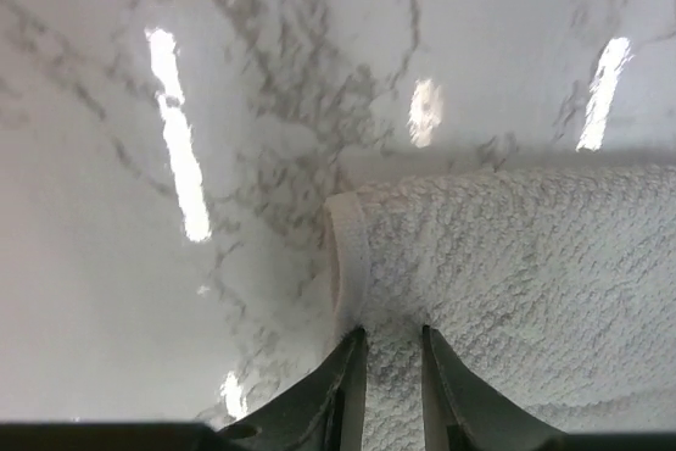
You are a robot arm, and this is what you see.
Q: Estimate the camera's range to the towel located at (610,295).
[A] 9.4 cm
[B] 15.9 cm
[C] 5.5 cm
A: [B]
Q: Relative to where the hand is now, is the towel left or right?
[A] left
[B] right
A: [B]
